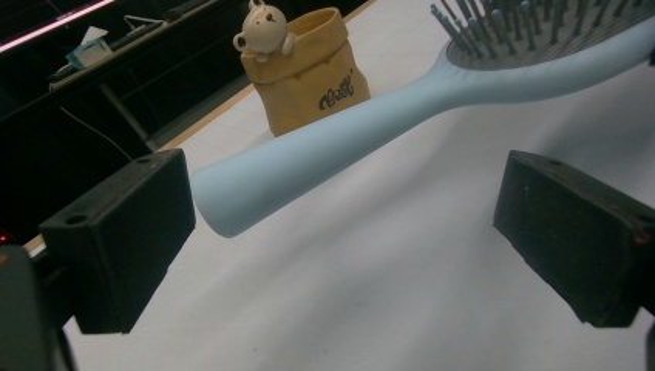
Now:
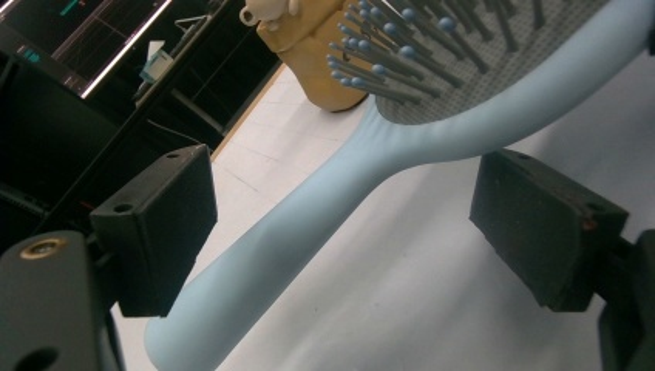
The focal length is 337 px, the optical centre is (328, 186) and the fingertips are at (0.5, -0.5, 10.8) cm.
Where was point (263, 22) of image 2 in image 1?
[252, 51]
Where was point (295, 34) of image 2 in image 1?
[280, 72]
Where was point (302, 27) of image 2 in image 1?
[289, 67]
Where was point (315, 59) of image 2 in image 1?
[292, 99]
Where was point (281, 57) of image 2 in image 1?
[256, 88]
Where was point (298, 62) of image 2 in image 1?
[274, 97]
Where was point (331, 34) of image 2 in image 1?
[314, 82]
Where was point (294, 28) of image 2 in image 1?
[281, 66]
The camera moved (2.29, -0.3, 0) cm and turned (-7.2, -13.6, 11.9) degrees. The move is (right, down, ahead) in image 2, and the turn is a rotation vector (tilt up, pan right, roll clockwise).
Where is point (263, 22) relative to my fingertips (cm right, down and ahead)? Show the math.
In image 1: (252, 51)
Lens distortion: small
Without the rotation = (252, 51) rotated by (7.2, 13.6, -11.9) degrees = (300, 16)
Parallax in x = 300 - 263 = 37 px
Pixels from centre = 300 - 328 = -28 px
Depth = (focal length × move right - pixels from centre × move ahead) / parallax = (337 × 2.29 - (-28) × 0) / 37 = (771.73 - 0) / 37 = 771.73 / 37 = 20.9 cm
Right of the camera = (x - centre x) × depth / focal length = (263 - 328) × 20.9 / 337 = -4.0 cm
Down from the camera = (y - centre y) × depth / focal length = (22 - 186) × 20.9 / 337 = -10.2 cm
From the fingertips = (right, down, depth) - fingertips = (-4.0, -10.2, 20.9) - (0.5, -0.5, 10.8) = (-4.5, -9.7, 10.1) cm
Would closing now pinch that exact spot? no
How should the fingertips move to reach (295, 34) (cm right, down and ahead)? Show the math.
In image 1: (280, 72)
Lens distortion: small
Without the rotation = (280, 72) rotated by (7.2, 13.6, -11.9) degrees = (332, 29)
Parallax in x = 332 - 295 = 37 px
Pixels from centre = 332 - 328 = 4 px
Depth = (focal length × move right - pixels from centre × move ahead) / parallax = (337 × 2.29 - 4 × 0) / 37 = (771.73 - 0) / 37 = 771.73 / 37 = 20.9 cm
Right of the camera = (x - centre x) × depth / focal length = (295 - 328) × 20.9 / 337 = -2.0 cm
Down from the camera = (y - centre y) × depth / focal length = (34 - 186) × 20.9 / 337 = -9.4 cm
From the fingertips = (right, down, depth) - fingertips = (-2.0, -9.4, 20.9) - (0.5, -0.5, 10.8) = (-2.5, -8.9, 10.1) cm
Would closing now pinch that exact spot? no
